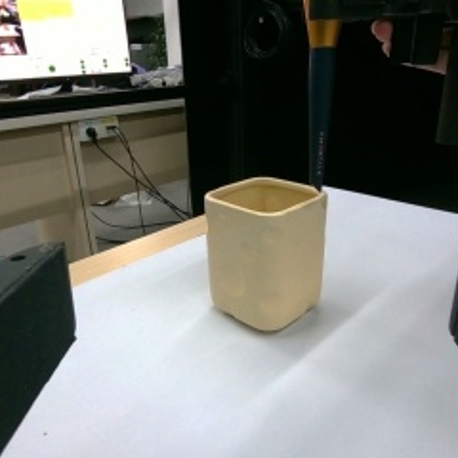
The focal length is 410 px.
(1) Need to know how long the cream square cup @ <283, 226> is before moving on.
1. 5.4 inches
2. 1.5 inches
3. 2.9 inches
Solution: 1
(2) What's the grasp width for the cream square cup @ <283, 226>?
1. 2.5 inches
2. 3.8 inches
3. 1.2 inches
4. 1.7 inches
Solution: 2
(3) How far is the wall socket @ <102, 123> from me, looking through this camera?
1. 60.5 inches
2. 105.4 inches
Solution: 1
